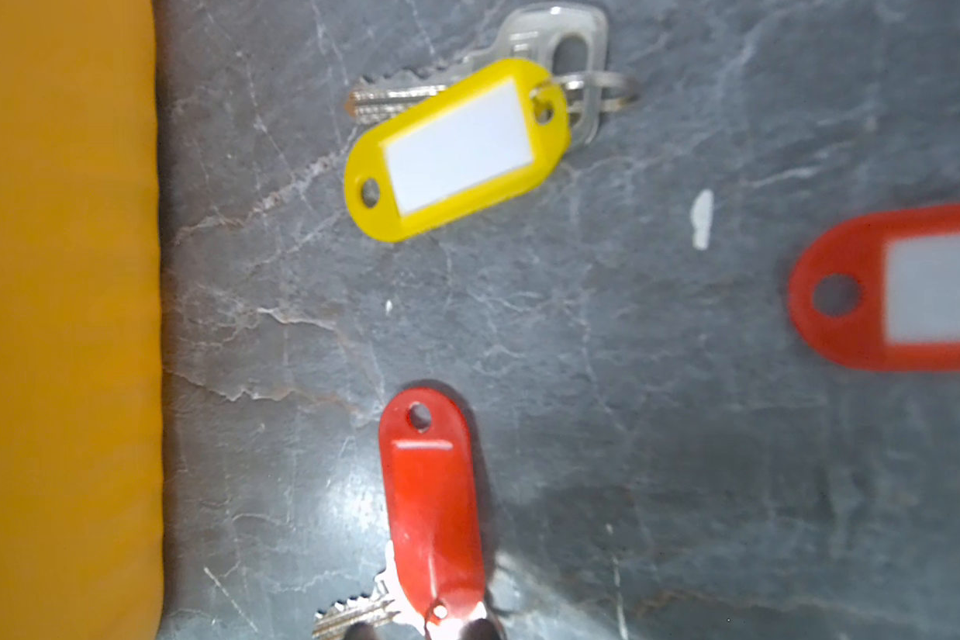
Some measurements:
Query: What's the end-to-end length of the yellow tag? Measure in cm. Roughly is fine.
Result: 5
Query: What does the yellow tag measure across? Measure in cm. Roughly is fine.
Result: 2
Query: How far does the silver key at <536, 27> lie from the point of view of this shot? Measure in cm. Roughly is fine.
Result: 9
